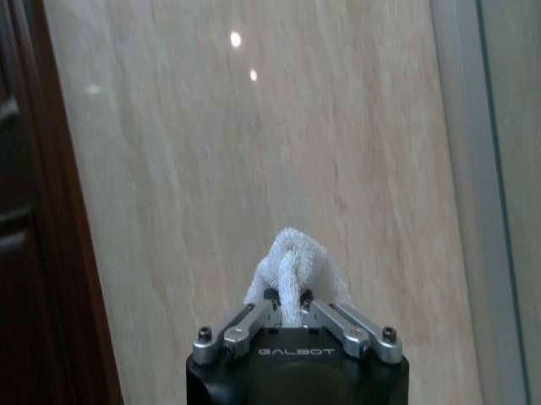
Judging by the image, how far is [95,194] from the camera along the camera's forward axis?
381 millimetres

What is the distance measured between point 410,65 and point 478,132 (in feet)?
0.323

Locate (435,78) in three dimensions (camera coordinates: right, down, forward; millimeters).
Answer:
(201, -119, 336)

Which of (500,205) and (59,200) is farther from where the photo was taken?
(59,200)

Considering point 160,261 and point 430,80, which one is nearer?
point 430,80

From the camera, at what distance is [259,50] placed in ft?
1.171

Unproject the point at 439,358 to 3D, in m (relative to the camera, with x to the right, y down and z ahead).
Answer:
(0.218, 0.150, 0.356)

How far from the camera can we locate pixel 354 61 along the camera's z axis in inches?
13.70

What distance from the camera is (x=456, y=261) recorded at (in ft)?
1.143

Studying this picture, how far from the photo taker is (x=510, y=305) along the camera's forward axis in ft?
1.053

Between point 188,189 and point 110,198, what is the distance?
0.114 metres

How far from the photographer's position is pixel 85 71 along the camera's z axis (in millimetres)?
373

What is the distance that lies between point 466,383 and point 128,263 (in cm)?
47.3

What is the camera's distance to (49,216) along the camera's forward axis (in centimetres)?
36.3

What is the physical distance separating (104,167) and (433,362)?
488mm

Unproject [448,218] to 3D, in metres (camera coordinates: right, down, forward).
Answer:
(0.223, 0.011, 0.346)

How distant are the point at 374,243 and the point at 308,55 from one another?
0.666 ft

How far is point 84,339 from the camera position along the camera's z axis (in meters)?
0.378

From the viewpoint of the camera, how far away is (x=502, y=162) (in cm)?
31.5

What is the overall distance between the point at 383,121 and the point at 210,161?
0.230 meters

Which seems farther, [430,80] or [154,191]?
[154,191]
